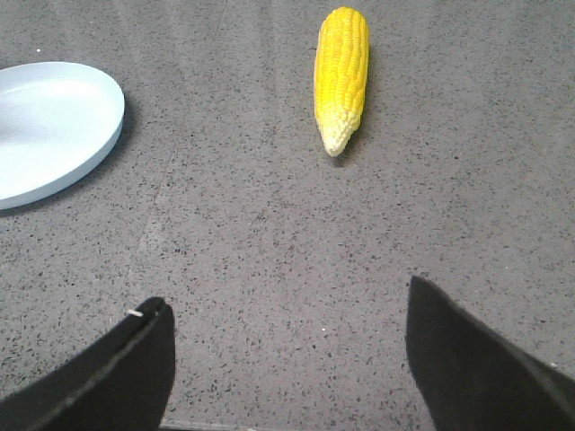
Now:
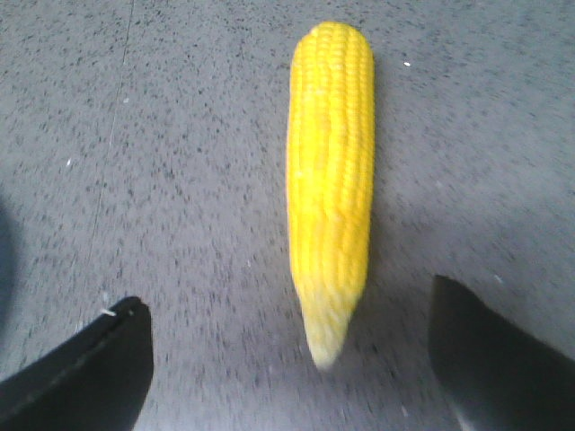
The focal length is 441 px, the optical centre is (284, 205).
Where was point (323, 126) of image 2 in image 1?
[338, 43]
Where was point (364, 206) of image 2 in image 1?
[362, 80]
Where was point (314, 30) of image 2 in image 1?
[334, 11]
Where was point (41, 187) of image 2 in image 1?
[155, 92]
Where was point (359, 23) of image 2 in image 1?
hidden
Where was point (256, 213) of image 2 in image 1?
[292, 107]
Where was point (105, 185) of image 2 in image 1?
[196, 93]
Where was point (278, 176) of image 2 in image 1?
[307, 92]
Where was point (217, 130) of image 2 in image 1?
[269, 73]
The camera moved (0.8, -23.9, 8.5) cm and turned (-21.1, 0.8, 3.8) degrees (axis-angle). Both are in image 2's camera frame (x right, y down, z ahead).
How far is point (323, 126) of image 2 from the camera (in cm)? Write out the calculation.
In image 1: (338, 43)
Lens distortion: small
Without the rotation = (338, 43) rotated by (21.1, -0.8, -3.8) degrees = (325, -186)
Shift in y = -186 - 126 = -312 px
Pixels from centre = -186 - 205 = -391 px
Depth = (focal length * move down - pixels from centre * move ahead) / shift = (441 * (-23.9) - (-391) * 8.5) / (-312) = (-10539.9 - (-3323.5)) / (-312) = -7216.4 / (-312) = 23.1 cm
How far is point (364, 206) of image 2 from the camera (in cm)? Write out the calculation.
In image 1: (362, 80)
Lens distortion: small
Without the rotation = (362, 80) rotated by (21.1, -0.8, -3.8) degrees = (355, -132)
Shift in y = -132 - 206 = -338 px
Pixels from centre = -132 - 205 = -337 px
Depth = (focal length * move down - pixels from centre * move ahead) / shift = (441 * (-23.9) - (-337) * 8.5) / (-338) = (-10539.9 - (-2864.5)) / (-338) = -7675.4 / (-338) = 22.7 cm
